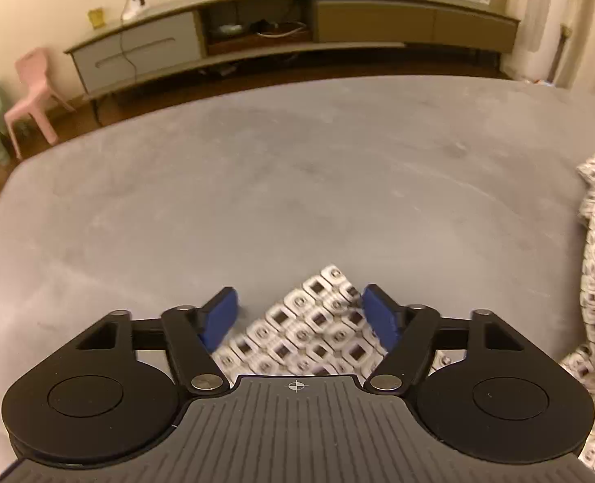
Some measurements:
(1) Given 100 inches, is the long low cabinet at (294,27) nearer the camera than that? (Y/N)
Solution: Y
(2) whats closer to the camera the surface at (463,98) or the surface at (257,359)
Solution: Depth-wise, of the surface at (463,98) and the surface at (257,359), the nearer is the surface at (257,359).
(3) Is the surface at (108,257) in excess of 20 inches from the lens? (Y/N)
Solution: N
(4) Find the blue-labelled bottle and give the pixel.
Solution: This image doesn't seem to have a blue-labelled bottle in it.
